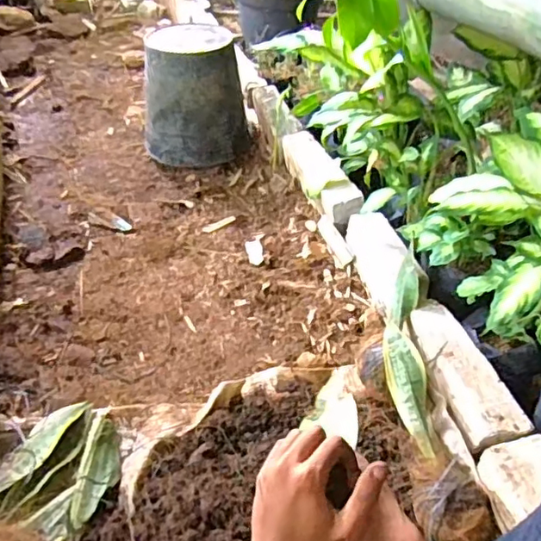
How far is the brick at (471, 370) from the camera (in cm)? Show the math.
Edge pixels: (426, 303), (503, 442)
Physical size ≈ 27.0 cm
Apparent size = √((503 − 426)² + (442 − 303)²) = 159 px
Focal length ≈ 570 px
Depth = focal length × physical size ÷ apparent size = 570 × 27.0 ÷ 159 = 96.8 cm
